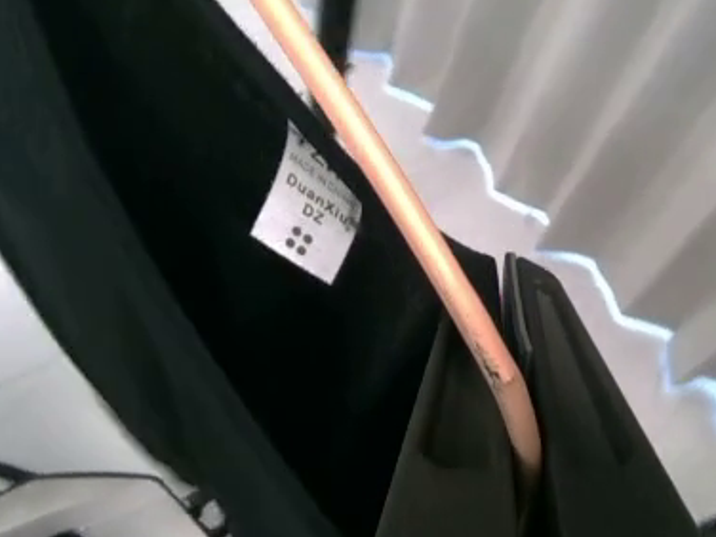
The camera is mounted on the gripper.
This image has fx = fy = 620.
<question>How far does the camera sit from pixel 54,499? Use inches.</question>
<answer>30.7</answer>
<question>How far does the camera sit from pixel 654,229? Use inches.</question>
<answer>45.5</answer>
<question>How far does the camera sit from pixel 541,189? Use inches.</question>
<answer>54.4</answer>
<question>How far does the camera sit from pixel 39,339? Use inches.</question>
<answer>44.4</answer>
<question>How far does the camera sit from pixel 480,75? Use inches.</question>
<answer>54.1</answer>
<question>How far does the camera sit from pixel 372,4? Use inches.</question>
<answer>60.5</answer>
